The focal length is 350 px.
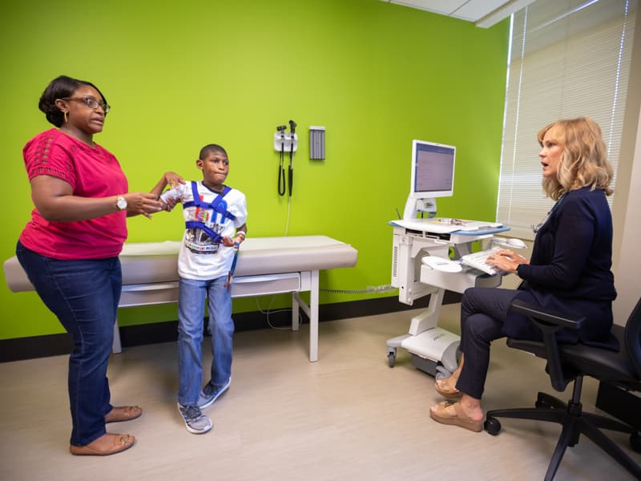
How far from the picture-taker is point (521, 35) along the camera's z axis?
298 cm

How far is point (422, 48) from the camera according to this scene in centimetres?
279

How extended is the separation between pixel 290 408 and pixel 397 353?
87cm

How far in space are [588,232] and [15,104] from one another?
2.84 meters

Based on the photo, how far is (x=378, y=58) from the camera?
2.66 m

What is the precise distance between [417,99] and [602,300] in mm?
2094

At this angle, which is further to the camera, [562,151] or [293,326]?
[293,326]

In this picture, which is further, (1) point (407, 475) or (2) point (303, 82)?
(2) point (303, 82)

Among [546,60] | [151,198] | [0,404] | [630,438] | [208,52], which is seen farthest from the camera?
[546,60]

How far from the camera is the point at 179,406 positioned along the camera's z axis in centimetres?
160

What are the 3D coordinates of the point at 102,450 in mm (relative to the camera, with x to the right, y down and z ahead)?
(-847, 819, 1355)

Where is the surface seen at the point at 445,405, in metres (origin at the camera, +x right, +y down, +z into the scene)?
(0.58, 0.76, 1.61)

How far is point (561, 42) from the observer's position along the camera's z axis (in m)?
2.65

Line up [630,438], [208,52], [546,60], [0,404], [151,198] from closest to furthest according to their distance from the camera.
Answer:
[151,198], [630,438], [0,404], [208,52], [546,60]

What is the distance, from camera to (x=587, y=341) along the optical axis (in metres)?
1.24

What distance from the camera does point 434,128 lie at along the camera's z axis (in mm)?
2932

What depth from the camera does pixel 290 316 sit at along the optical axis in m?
2.70

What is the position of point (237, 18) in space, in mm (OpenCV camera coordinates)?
(-538, -1438, 2260)

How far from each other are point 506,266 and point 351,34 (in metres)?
2.03

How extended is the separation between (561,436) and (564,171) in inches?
39.2

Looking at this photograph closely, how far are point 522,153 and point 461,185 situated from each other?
1.84 feet

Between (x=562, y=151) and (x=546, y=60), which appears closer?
(x=562, y=151)

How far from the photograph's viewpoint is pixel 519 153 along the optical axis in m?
3.04
